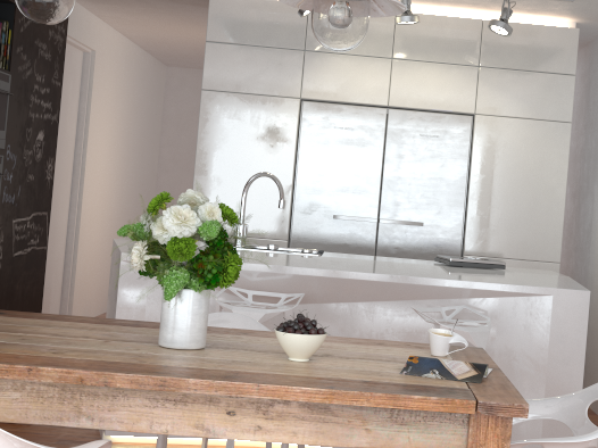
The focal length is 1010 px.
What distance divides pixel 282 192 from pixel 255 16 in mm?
1674

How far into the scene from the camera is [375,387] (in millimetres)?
2469

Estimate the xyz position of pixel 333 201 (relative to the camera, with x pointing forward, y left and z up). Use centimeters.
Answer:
(650, -22, 14)

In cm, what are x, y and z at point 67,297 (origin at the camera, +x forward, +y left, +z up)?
(837, 184, -58)

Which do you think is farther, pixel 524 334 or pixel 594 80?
pixel 594 80

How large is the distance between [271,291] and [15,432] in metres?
1.34

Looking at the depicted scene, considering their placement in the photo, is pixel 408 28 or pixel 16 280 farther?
pixel 16 280

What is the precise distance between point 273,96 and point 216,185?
681 millimetres

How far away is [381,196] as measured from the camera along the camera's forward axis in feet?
21.3

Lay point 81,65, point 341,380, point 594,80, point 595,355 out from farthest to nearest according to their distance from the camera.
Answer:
1. point 81,65
2. point 594,80
3. point 595,355
4. point 341,380

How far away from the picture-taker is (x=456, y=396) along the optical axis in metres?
2.42

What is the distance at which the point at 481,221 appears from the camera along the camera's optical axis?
643 centimetres

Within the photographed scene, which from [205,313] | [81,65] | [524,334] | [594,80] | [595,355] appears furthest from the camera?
[81,65]

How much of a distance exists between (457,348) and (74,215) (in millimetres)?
5614

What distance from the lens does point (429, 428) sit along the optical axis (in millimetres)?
2440

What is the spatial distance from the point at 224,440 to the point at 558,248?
107 inches

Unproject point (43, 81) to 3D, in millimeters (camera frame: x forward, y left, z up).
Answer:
(7121, 1738, 982)

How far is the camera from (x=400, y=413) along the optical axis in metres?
2.44

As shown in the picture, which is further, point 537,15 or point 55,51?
point 55,51

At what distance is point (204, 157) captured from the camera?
654cm

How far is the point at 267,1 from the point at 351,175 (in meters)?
1.24

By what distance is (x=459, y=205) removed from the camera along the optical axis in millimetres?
6447

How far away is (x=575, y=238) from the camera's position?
23.5ft
